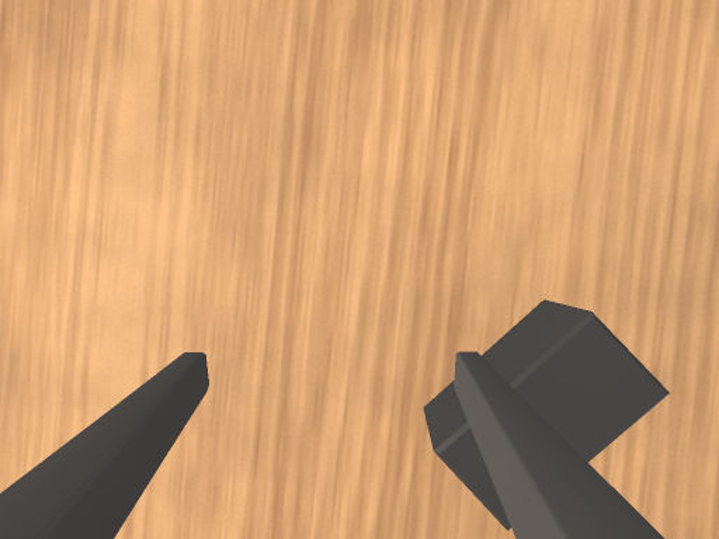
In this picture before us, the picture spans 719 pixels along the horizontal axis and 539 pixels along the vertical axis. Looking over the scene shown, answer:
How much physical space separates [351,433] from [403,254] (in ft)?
0.229

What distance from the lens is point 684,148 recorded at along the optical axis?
0.137 meters

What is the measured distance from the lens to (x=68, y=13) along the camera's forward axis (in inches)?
5.97

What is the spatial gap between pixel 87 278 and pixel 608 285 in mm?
196

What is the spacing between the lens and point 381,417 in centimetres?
14.6

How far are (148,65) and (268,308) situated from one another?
10.4cm

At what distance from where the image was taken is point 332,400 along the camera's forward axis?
148 mm

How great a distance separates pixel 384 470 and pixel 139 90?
0.564ft

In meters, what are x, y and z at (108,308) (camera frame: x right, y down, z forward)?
(-0.098, 0.015, 0.153)

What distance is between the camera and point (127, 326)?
0.153 meters

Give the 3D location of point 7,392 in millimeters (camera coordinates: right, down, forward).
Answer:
(-141, 49, 157)

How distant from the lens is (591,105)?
13.8cm

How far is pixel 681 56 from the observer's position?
0.446 ft

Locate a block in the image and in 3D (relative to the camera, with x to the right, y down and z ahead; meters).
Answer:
(558, 385), at (0.054, 0.032, 0.107)

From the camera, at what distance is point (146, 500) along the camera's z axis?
154 mm
